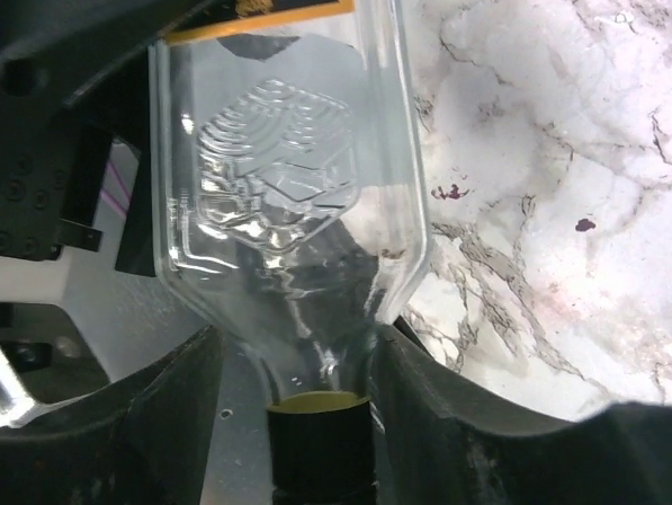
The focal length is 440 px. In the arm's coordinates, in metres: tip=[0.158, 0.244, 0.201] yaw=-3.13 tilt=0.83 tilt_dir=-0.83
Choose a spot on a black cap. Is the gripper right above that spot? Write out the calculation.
Black cap: at (322, 452)
Spot straight below the gripper: (474, 235)
Offset right in the picture ≈ 0.031 m, after correcting for the viewing angle (in raw pixels, the point is left of the landing spot)
Offset up in the picture ≈ -0.016 m
Picture right, in the arm's axes = (cos(yaw), sin(yaw)) = (cos(-3.13), sin(-3.13)) = (-1.000, -0.012)
Picture up, in the arm's axes = (-sin(yaw), cos(yaw)) = (0.012, -1.000)
Move = offset right * picture right + offset up * picture up = 0.031 * (-1.000, -0.012) + (-0.016) * (0.012, -1.000) = (-0.031, 0.016) m
Target = tip + move = (0.158, 0.244) + (-0.031, 0.016) = (0.127, 0.260) m
Distance to move = sqrt((-0.031)^2 + 0.016^2) = 0.035 m
Lined up (within 0.02 m)? 0.035 >= 0.02, so no
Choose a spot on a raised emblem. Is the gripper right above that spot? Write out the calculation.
Raised emblem: at (275, 158)
Spot straight below the gripper: (474, 235)
Offset right in the picture ≈ 0.015 m, after correcting for the viewing angle (in raw pixels, the point is left of the landing spot)
Offset up in the picture ≈ 0.057 m
Picture right, in the arm's axes = (cos(yaw), sin(yaw)) = (cos(-3.13), sin(-3.13)) = (-1.000, -0.012)
Picture up, in the arm's axes = (-sin(yaw), cos(yaw)) = (0.012, -1.000)
Move = offset right * picture right + offset up * picture up = 0.015 * (-1.000, -0.012) + 0.057 * (0.012, -1.000) = (-0.014, -0.057) m
Target = tip + move = (0.158, 0.244) + (-0.014, -0.057) = (0.144, 0.187) m
Distance to move = sqrt((-0.014)^2 + (-0.057)^2) = 0.059 m
Lined up (within 0.02 m)? 0.059 >= 0.02, so no
